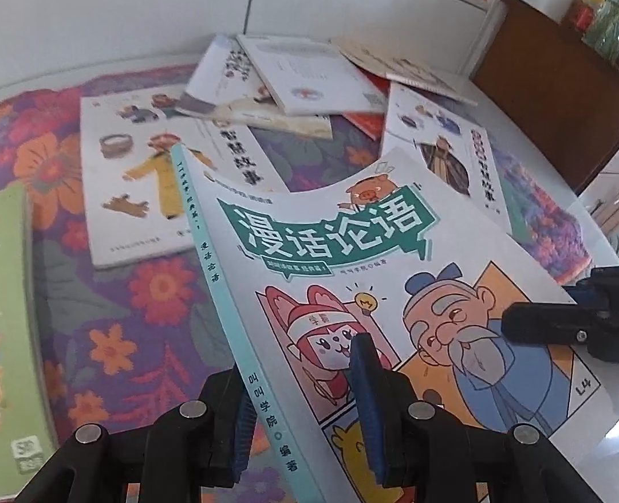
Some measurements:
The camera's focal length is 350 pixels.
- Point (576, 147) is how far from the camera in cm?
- 49 cm
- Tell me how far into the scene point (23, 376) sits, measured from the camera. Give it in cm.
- 14 cm
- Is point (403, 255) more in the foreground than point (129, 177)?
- yes
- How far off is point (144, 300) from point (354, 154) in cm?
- 25 cm
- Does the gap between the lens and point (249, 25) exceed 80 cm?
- no
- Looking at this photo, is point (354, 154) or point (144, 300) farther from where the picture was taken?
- point (354, 154)
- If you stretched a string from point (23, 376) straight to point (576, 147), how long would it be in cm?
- 78 cm
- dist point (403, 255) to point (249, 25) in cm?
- 46 cm
